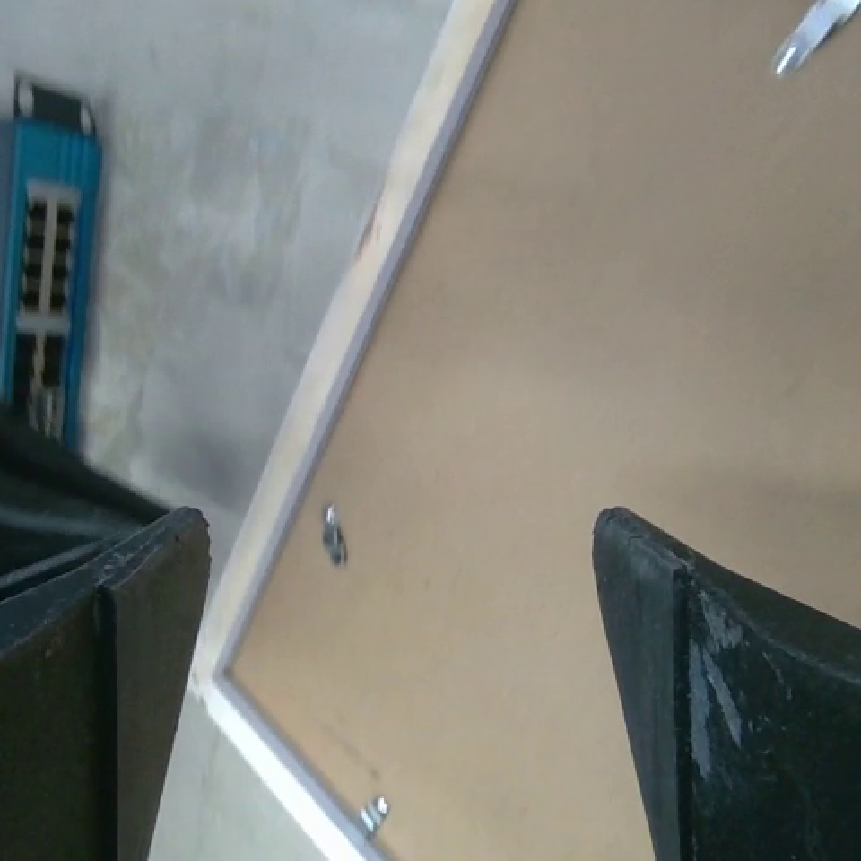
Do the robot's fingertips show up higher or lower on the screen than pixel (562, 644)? In the camera image, the robot's fingertips appear higher than pixel (562, 644).
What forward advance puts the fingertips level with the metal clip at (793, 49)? Still 12.6 cm.
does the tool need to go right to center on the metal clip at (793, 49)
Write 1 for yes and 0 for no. 1
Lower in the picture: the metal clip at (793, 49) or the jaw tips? In the picture, the jaw tips appear lower than the metal clip at (793, 49).
